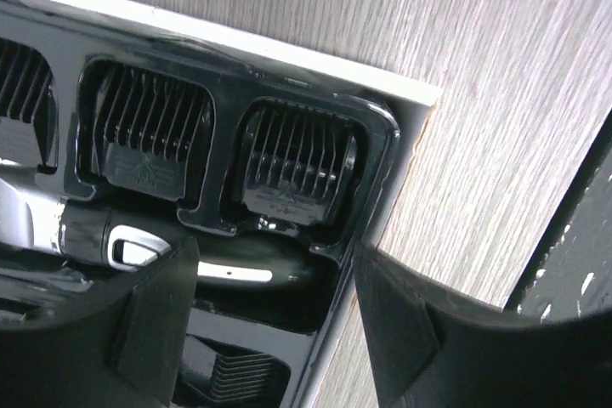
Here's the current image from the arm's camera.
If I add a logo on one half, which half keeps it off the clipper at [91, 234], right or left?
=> Right.
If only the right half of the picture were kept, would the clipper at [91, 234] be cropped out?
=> Yes.
